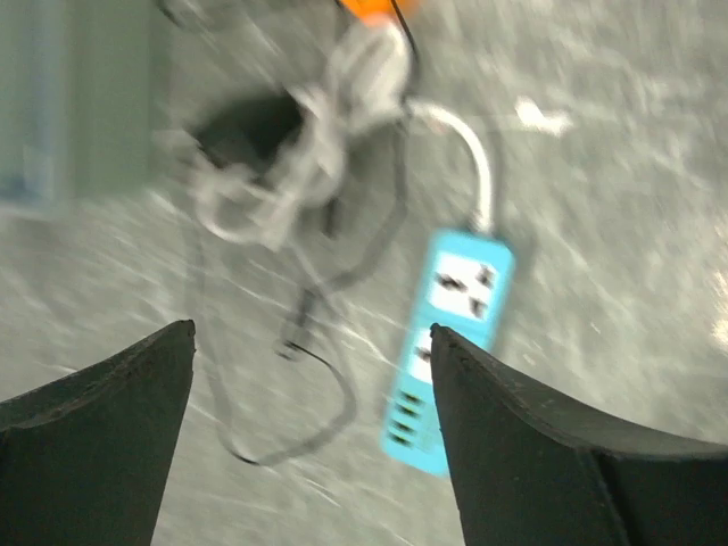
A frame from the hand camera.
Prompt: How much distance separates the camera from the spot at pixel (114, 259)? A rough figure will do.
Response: 43 cm

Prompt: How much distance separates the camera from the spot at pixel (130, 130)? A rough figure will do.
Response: 36 cm

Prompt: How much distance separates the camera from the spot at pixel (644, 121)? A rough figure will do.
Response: 29 cm

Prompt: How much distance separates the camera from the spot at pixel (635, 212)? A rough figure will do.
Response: 29 cm

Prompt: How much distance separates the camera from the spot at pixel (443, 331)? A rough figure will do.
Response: 14 cm

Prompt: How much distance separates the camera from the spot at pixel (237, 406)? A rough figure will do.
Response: 41 cm

